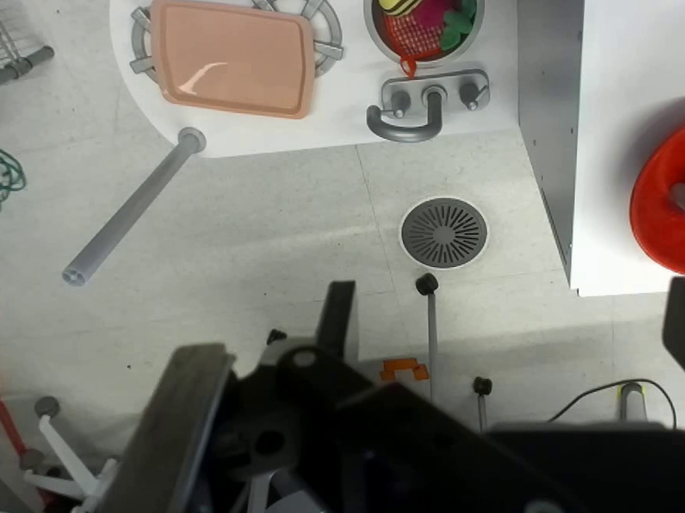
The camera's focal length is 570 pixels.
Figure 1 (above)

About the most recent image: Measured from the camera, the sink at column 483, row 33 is 32 inches away.
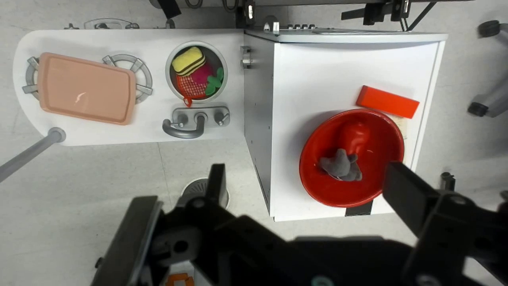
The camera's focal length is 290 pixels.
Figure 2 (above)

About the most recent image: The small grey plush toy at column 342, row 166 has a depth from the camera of 18 inches.
